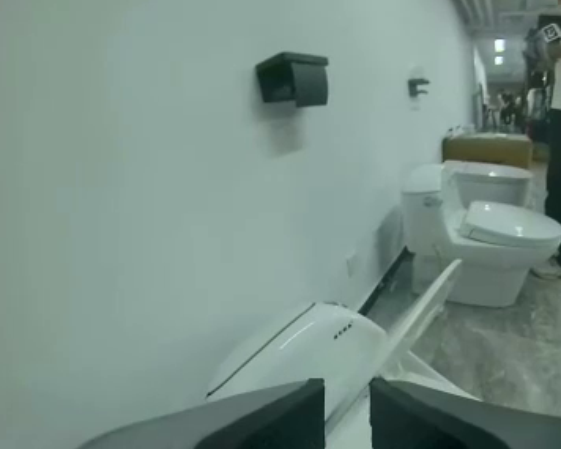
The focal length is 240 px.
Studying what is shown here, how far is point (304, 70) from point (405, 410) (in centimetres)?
67.1

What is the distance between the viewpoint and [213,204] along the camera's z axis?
554 mm

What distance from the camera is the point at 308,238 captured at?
77.1 centimetres

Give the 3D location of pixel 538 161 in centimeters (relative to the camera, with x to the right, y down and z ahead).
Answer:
(420.8, -131.9, 260.5)

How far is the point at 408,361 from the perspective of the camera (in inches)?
15.45

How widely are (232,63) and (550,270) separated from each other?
1.807m

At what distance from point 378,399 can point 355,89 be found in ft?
3.403

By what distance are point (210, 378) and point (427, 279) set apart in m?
1.040

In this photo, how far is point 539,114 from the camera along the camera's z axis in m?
2.634

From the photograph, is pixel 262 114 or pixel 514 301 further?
pixel 514 301

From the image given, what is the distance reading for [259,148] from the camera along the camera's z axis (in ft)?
2.045

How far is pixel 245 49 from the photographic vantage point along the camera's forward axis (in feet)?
1.825

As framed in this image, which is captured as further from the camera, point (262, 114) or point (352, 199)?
point (352, 199)

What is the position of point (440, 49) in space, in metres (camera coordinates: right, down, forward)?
(1.341, -1.709, 1.695)

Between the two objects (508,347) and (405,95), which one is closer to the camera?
(508,347)

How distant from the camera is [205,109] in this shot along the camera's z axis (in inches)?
20.45

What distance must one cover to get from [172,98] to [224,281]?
0.413 meters

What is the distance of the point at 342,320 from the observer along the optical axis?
40.9cm

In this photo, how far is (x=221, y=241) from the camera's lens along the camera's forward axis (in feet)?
1.876

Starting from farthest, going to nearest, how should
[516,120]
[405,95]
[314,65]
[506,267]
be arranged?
1. [516,120]
2. [405,95]
3. [506,267]
4. [314,65]

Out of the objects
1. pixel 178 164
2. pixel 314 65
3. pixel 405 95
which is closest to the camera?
pixel 178 164

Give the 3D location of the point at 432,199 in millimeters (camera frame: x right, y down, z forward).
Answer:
(584, -117, 819)

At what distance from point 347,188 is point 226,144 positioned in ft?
1.656
